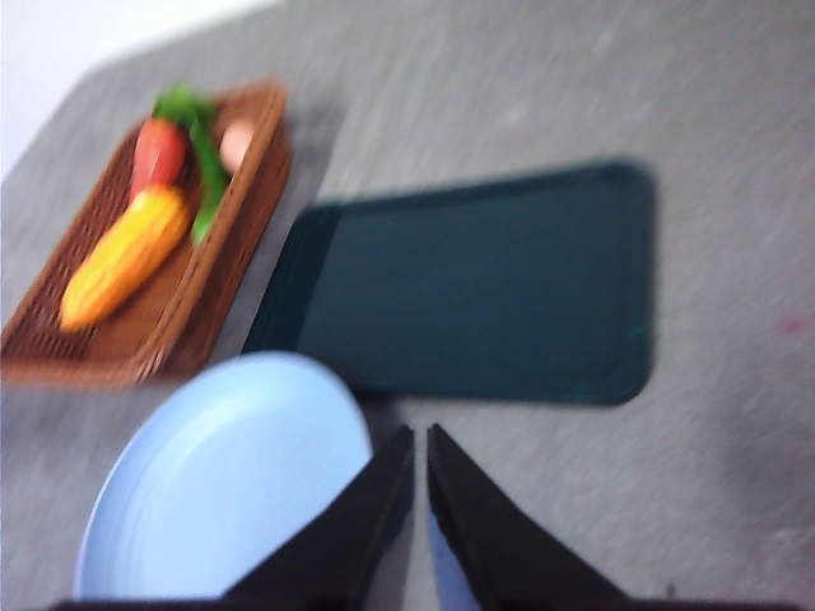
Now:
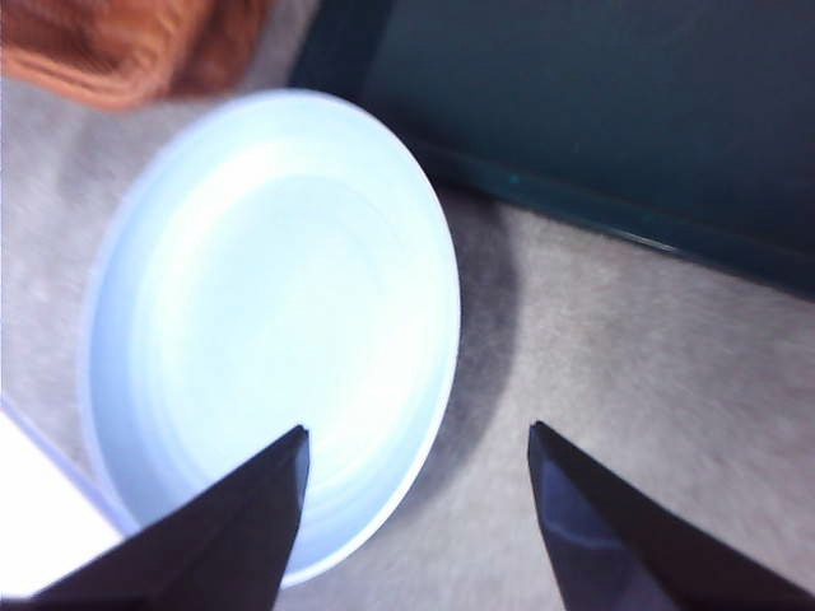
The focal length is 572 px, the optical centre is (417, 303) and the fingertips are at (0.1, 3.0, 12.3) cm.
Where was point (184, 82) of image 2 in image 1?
[168, 366]
